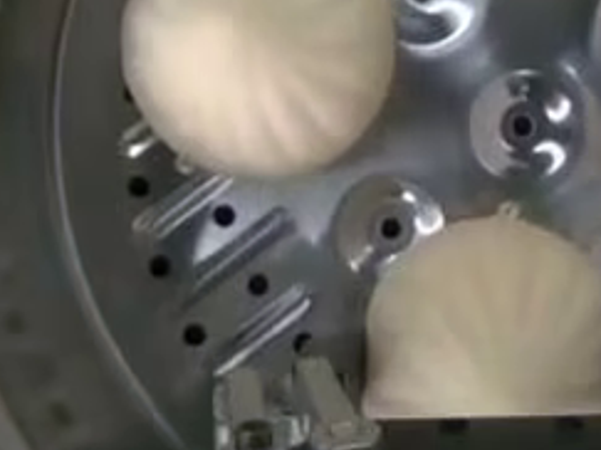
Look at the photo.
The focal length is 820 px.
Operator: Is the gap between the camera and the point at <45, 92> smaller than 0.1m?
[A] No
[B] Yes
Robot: [A] No
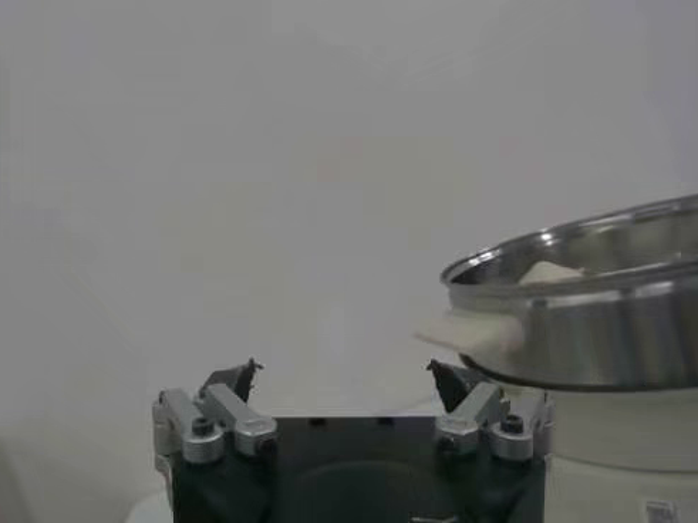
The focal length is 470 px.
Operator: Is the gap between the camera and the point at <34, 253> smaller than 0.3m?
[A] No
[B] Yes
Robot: [A] No
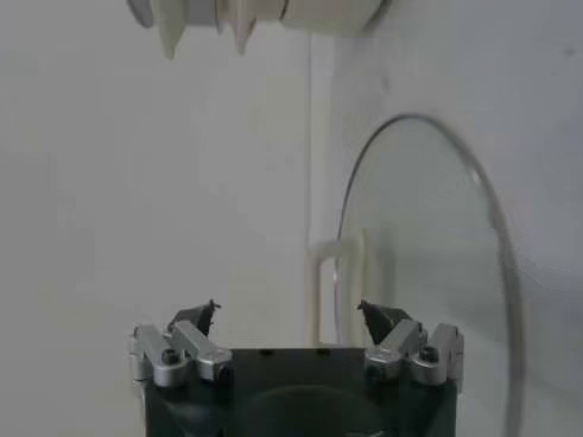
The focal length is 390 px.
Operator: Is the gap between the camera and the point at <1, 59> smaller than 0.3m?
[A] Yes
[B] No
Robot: [B] No
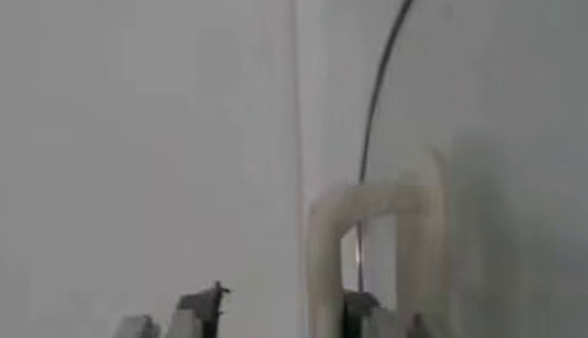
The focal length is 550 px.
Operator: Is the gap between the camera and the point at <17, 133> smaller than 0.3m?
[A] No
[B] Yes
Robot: [A] No
